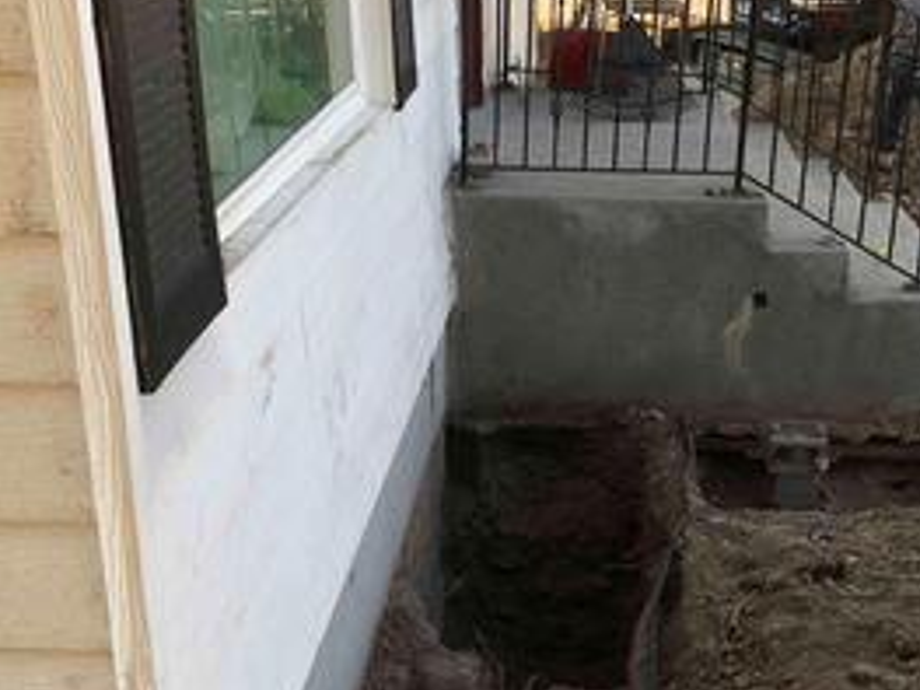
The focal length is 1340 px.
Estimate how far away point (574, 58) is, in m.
7.348
